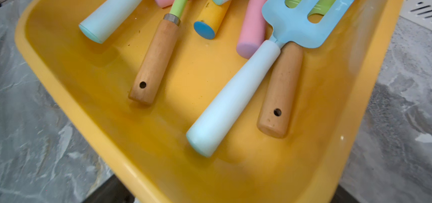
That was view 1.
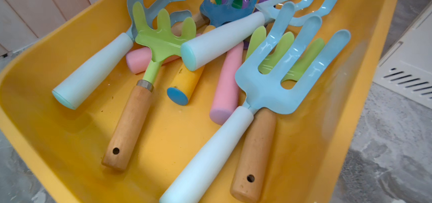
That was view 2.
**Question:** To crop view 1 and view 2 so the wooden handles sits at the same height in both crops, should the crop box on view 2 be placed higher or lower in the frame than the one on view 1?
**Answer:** lower

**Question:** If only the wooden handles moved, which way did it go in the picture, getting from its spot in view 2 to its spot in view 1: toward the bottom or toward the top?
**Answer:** toward the top

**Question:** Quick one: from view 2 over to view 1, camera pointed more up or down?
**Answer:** down

